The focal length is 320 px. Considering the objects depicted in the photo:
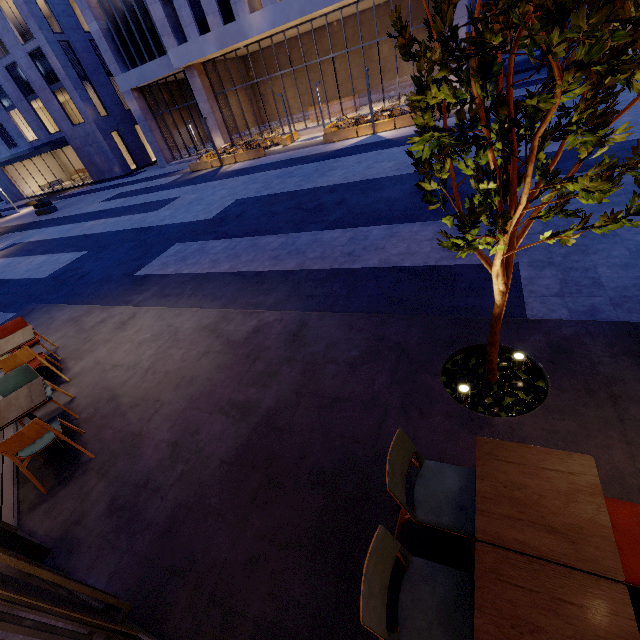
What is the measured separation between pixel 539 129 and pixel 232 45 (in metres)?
26.3

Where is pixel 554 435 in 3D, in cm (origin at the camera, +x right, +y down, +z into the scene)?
(207, 102, 282)

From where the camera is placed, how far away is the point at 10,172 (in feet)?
127

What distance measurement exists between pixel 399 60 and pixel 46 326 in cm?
2900

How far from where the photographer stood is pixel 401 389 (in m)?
3.60

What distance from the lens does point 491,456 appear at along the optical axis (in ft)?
6.84

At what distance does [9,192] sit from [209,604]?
187ft

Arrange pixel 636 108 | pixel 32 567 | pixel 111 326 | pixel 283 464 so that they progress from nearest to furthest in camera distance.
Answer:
pixel 32 567
pixel 283 464
pixel 111 326
pixel 636 108

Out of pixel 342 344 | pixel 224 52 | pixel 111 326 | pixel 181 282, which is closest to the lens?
pixel 342 344

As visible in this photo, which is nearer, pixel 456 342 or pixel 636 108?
pixel 456 342

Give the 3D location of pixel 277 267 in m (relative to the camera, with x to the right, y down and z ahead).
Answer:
(-1.02, -1.26, 7.68)

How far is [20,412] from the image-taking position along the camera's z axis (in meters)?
3.72

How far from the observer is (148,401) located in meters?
4.49

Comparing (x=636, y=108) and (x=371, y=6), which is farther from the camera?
(x=371, y=6)

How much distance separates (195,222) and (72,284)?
15.3ft

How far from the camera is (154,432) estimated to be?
401 cm

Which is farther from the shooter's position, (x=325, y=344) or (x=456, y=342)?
(x=325, y=344)

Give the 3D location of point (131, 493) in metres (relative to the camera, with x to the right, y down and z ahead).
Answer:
(-2.01, 1.85, 3.42)

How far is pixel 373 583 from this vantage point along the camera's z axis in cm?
173

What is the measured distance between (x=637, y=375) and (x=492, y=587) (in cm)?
273

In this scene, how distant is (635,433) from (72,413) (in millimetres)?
6417

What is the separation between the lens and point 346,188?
11.2 metres

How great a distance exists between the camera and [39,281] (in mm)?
11578
